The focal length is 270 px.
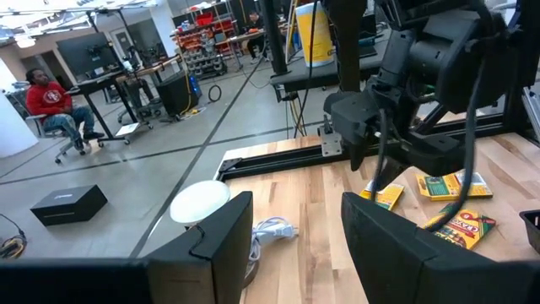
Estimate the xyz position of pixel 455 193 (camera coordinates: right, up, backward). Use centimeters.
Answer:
(33.7, -7.2, -49.9)

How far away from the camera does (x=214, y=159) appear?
9.369ft

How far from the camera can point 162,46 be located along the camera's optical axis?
522.7 centimetres

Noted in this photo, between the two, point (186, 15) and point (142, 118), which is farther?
point (186, 15)

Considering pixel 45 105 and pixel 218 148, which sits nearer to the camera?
pixel 218 148

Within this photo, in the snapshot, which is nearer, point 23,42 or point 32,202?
point 32,202

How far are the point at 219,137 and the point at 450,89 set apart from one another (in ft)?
10.433

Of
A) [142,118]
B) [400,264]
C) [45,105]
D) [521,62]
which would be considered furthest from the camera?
[142,118]

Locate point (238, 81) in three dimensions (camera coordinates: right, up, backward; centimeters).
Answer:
(-66.4, 143.0, -534.6)

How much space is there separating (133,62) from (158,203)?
9.674 ft

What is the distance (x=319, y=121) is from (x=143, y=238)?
1974 mm

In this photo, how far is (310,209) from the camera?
578 mm

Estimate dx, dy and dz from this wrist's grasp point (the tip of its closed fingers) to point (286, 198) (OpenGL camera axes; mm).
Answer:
(22, -81, -522)

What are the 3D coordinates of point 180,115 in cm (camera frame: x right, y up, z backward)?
(-147.3, 63.5, -440.2)

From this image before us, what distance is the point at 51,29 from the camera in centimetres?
456.6

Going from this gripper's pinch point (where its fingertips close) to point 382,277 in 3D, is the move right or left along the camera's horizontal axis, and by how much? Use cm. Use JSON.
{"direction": "right", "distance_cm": 2.0}

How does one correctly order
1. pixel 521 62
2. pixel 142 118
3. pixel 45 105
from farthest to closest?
pixel 142 118 > pixel 45 105 > pixel 521 62

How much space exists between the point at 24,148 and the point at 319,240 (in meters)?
5.846

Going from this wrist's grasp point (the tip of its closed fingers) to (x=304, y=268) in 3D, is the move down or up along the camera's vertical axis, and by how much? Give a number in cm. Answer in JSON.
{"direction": "down", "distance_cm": 17.2}

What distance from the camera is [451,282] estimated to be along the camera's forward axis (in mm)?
50

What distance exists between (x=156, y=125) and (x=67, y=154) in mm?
1413

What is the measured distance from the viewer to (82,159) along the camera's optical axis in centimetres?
389.1

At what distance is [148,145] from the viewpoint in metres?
3.703

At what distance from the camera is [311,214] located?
0.564 m

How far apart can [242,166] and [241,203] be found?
70.5 centimetres

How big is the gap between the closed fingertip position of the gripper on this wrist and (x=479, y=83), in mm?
215

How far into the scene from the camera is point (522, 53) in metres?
0.551
